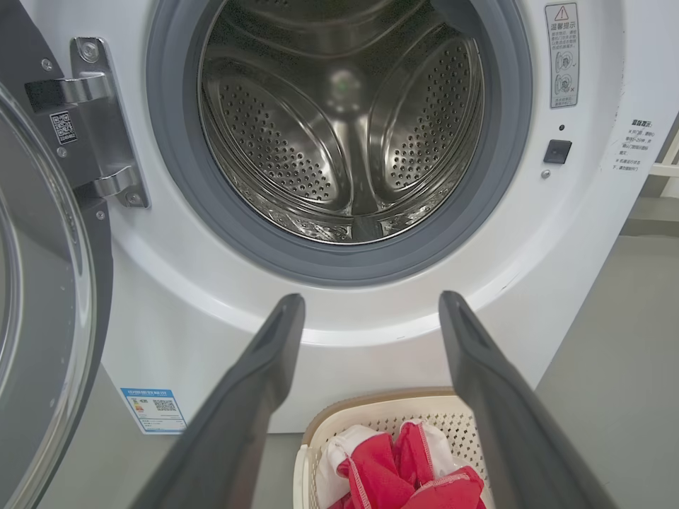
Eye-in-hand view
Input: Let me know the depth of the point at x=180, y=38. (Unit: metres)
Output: Approximately 0.250 m.
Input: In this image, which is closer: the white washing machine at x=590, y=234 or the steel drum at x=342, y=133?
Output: The white washing machine sits closer.
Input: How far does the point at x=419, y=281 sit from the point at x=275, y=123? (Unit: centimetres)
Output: They're about 35.8 cm apart.
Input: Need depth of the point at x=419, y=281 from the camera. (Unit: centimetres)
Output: 37.1 cm or so.
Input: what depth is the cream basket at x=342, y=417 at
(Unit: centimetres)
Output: Approximately 42.1 cm.
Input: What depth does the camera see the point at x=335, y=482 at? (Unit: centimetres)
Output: It's roughly 36.3 cm from the lens.
